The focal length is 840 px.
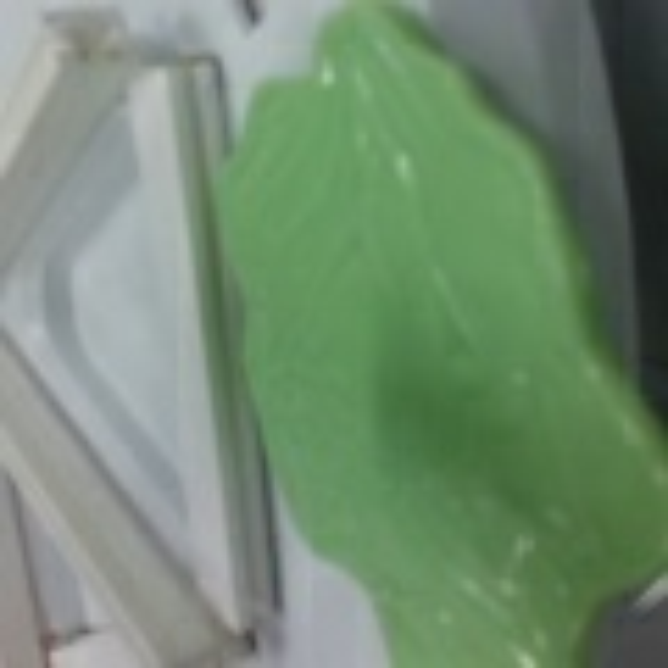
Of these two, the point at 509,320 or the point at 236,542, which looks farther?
the point at 236,542

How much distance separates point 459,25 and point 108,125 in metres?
0.064

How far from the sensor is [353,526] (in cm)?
10.4

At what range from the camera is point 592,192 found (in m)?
0.082

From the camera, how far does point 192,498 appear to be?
0.438ft

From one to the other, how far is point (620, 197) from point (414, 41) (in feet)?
0.087

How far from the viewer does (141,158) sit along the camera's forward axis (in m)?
0.117

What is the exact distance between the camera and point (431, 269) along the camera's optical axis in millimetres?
78

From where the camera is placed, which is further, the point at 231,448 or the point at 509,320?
the point at 231,448

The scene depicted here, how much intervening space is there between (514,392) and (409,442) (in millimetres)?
19

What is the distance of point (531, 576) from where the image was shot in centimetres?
7.7

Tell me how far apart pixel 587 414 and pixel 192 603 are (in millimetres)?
95

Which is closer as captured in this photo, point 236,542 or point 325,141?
point 325,141

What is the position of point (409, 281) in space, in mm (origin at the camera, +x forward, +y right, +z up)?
(81, 5, 8)

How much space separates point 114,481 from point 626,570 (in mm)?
108

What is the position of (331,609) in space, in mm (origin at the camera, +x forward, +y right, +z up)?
(126, -4, -37)

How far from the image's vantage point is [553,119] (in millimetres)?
79

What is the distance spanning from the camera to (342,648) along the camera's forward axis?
0.413ft

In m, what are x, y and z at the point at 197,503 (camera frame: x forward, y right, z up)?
(0.133, -0.026, -0.023)

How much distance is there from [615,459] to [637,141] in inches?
1.63

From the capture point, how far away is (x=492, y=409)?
7.6 centimetres
